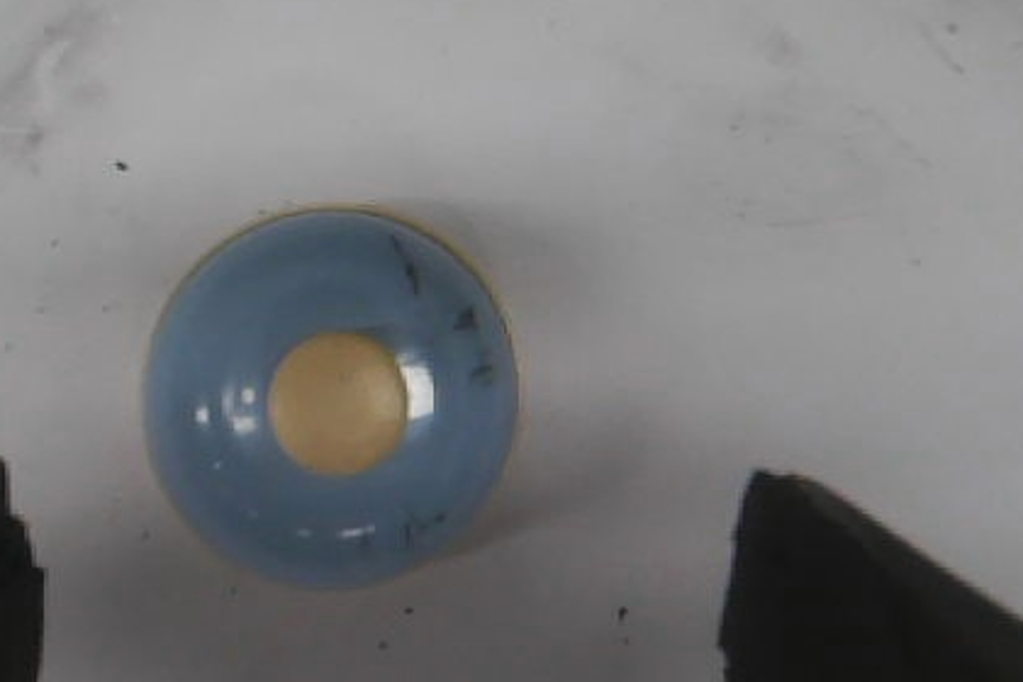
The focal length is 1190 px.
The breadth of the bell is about 5.7 cm.
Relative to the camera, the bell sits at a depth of 16.6 cm.
